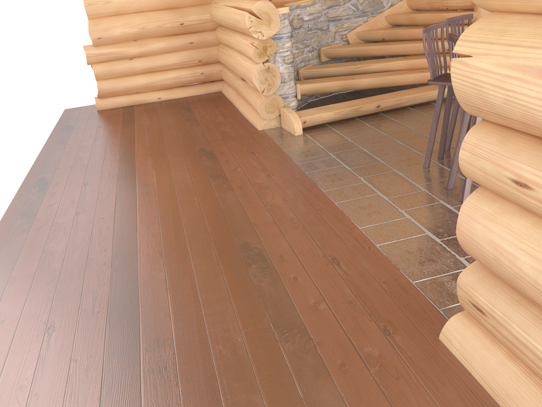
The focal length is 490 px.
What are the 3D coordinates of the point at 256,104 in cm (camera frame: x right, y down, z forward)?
(-19, -134, 661)

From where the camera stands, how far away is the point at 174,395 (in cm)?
248

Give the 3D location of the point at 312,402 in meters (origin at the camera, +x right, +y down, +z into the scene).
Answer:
(0.20, 0.96, 2.35)

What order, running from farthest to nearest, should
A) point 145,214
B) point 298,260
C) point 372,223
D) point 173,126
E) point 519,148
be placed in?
point 173,126
point 145,214
point 372,223
point 298,260
point 519,148

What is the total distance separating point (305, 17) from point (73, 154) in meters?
3.92

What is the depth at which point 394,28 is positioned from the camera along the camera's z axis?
7601 millimetres

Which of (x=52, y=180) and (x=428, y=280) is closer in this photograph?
(x=428, y=280)

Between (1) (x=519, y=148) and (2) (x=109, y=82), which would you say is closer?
(1) (x=519, y=148)

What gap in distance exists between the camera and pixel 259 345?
2.75 m

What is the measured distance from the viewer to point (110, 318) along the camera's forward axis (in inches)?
124

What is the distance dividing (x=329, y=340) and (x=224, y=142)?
402 centimetres

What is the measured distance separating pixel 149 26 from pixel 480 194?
25.0 ft

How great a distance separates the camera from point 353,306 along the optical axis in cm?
299

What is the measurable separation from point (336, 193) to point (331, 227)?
2.18ft

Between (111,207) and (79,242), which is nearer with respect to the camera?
(79,242)

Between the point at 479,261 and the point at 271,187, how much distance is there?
106 inches

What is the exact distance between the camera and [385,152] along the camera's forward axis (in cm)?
534

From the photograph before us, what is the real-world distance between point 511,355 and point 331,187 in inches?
102

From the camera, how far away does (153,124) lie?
25.0 ft

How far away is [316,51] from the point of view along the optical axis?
7682 mm

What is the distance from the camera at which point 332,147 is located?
5.68 metres

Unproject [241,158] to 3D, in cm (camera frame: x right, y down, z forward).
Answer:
(-35, -53, 570)

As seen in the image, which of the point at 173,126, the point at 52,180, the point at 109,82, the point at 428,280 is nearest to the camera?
the point at 428,280
